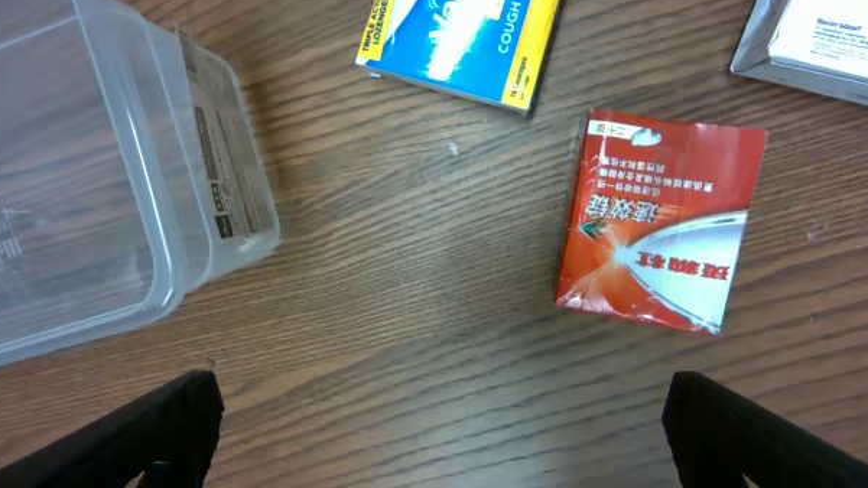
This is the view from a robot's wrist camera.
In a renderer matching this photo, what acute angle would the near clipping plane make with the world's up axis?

77°

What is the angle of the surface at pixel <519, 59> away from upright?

85°

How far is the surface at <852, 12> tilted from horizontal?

2°

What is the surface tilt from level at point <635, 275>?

3°

